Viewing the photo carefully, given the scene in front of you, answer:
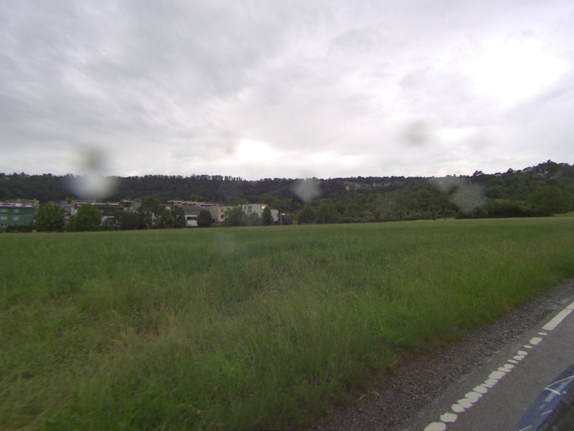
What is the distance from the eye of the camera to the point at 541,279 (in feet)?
25.5

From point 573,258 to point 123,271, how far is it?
11.1 metres

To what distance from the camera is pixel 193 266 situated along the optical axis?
7.38 m

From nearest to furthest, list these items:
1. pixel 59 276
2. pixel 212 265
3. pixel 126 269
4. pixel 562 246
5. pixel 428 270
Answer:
pixel 59 276
pixel 126 269
pixel 428 270
pixel 212 265
pixel 562 246

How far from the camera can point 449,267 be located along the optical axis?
7328 millimetres

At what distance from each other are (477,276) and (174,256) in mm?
6462

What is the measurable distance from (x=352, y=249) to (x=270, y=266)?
10.4 feet

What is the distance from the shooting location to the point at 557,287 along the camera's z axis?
7635 mm

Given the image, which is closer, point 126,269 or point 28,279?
point 28,279

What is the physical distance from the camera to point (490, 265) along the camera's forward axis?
7851mm

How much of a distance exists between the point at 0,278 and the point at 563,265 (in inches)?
484

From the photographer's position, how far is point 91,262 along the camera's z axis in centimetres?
722

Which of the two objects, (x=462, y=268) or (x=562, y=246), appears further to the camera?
(x=562, y=246)

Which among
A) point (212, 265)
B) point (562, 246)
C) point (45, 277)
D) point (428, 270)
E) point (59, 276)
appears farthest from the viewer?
point (562, 246)

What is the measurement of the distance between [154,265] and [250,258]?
2.11 m

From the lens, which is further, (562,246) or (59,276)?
(562,246)

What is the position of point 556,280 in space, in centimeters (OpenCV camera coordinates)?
(586, 137, 809)

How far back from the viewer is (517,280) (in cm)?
707

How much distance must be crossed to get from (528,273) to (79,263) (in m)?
9.31

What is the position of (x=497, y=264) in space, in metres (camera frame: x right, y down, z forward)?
(4.71, 1.06, 8.26)

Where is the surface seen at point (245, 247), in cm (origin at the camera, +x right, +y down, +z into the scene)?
(-120, 89, 1015)

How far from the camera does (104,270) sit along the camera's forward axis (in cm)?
705

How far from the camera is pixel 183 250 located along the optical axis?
9.29 metres
